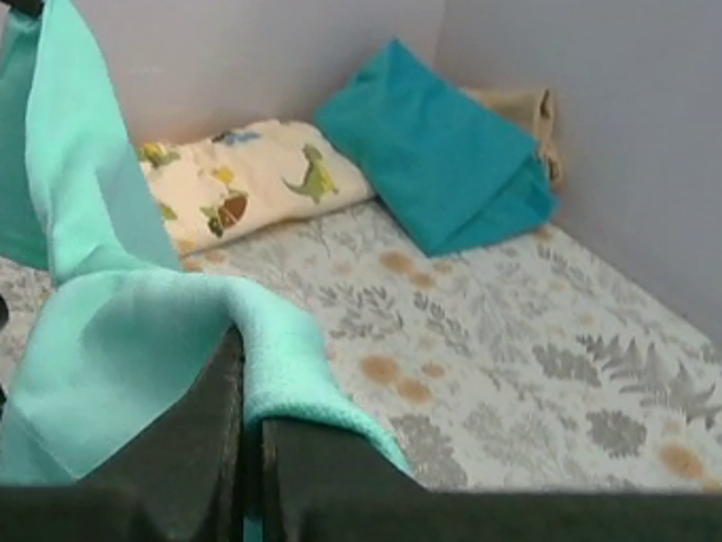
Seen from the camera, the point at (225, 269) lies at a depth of 91.7 cm.
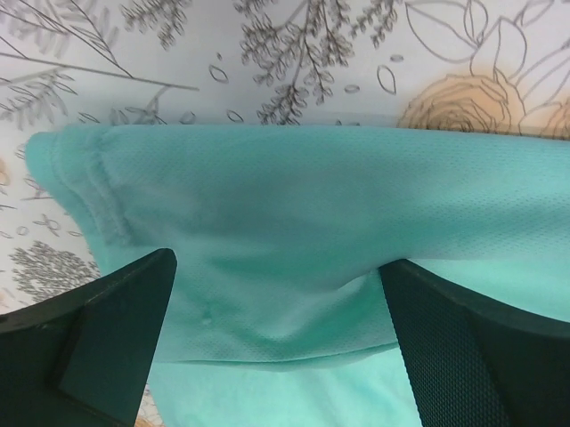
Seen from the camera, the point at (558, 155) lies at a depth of 11.3 cm.
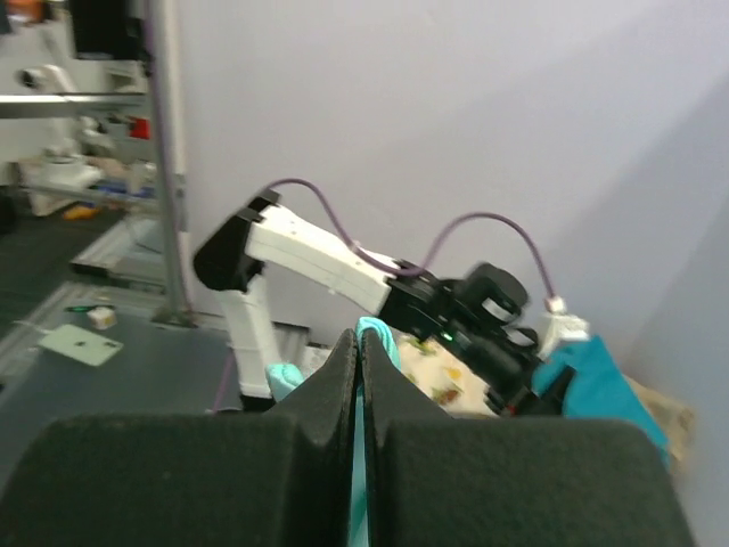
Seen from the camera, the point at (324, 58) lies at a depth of 72.8 cm.
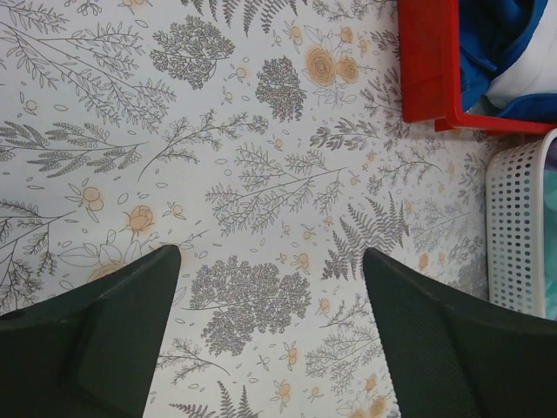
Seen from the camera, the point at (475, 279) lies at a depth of 54.4 cm.
